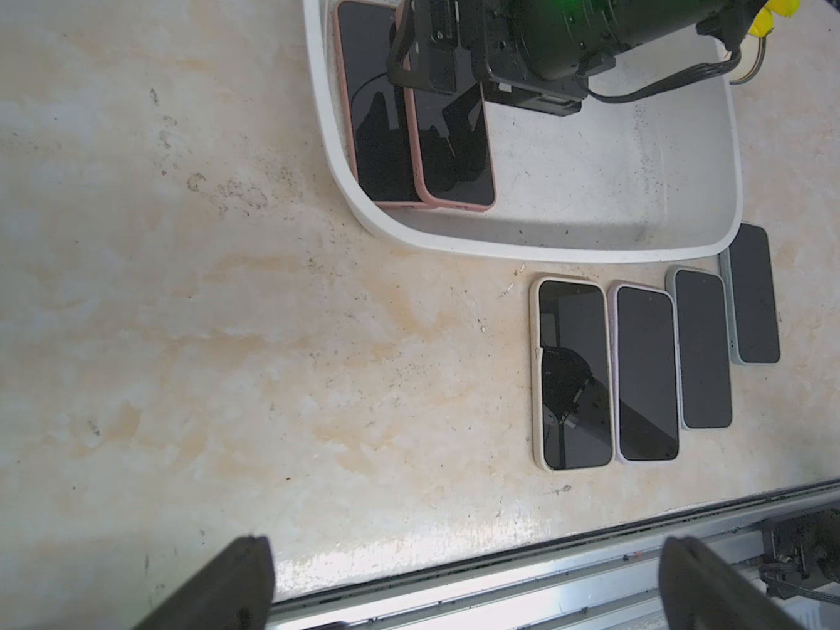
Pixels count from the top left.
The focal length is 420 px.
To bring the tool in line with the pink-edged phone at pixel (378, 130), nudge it left.
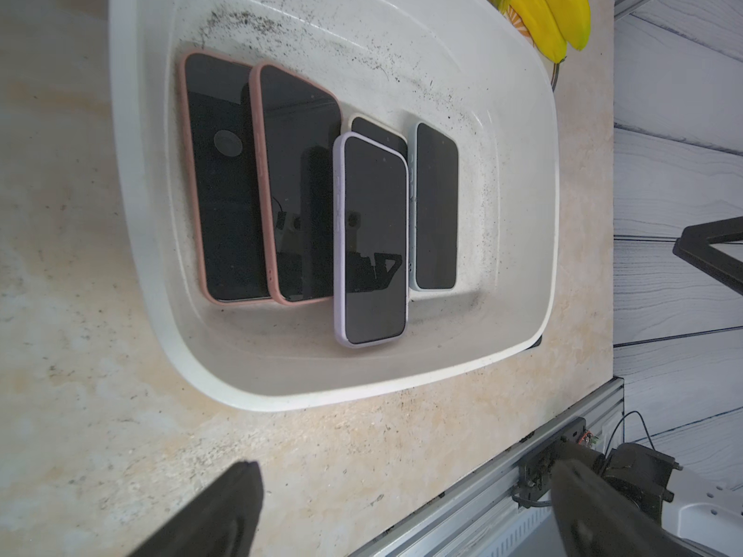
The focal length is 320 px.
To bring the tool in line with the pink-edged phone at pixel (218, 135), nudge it left.
